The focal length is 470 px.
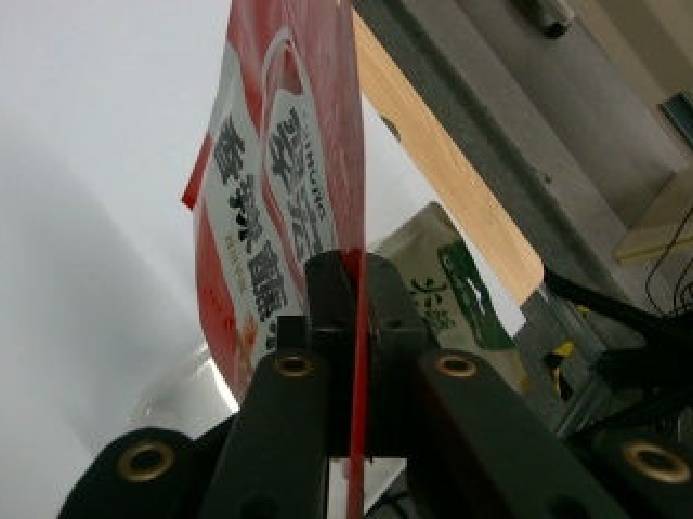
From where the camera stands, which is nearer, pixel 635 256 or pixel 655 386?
pixel 655 386

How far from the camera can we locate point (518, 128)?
1.542 meters

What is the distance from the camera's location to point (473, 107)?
1.485 meters

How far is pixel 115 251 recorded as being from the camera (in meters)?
0.353

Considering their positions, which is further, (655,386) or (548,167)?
(548,167)

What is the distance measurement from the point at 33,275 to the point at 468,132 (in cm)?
133.0

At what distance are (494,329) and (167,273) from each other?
0.807ft

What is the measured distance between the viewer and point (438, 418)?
0.065 meters

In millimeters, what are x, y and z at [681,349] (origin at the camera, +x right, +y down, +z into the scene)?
(783, 212, 1175)

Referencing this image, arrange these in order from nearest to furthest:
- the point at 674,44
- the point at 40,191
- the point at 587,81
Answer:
the point at 40,191 < the point at 674,44 < the point at 587,81

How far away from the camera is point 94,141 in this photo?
0.368m

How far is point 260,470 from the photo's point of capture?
0.052 metres

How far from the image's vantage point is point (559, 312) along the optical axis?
1375 millimetres

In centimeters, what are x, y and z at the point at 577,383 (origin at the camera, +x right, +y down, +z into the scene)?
(62.6, 34.1, 134.0)

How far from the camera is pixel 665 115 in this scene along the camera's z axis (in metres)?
1.264

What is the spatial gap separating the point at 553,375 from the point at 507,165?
62.4 centimetres

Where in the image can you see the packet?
[280, 217]

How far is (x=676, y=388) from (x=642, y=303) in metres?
0.439
